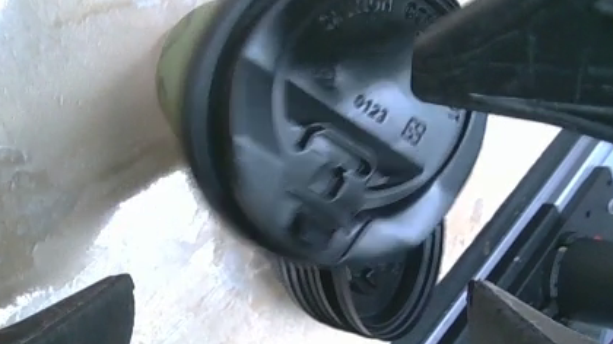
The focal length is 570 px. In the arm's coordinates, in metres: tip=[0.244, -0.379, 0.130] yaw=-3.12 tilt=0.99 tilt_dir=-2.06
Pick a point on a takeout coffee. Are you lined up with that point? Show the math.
Takeout coffee: at (320, 120)
Where the gripper would land if lowered vertically: (142, 248)
Error right in the picture ~ 0.001 m
Error up in the picture ~ 0.044 m
Picture right, in the arm's axes = (cos(yaw), sin(yaw)) = (cos(-3.12), sin(-3.12)) = (-1.000, -0.022)
Picture up, in the arm's axes = (-sin(yaw), cos(yaw)) = (0.022, -1.000)
Move = error right * picture right + error up * picture up = 0.001 * (-1.000, -0.022) + 0.044 * (0.022, -1.000) = (0.000, -0.044) m
Target = tip + move = (0.244, -0.379) + (0.000, -0.044) = (0.244, -0.423) m
Distance to move = sqrt(0.000**2 + (-0.044)**2) = 0.044 m
Lined up (within 0.02 m)? 0.044 >= 0.02, so no
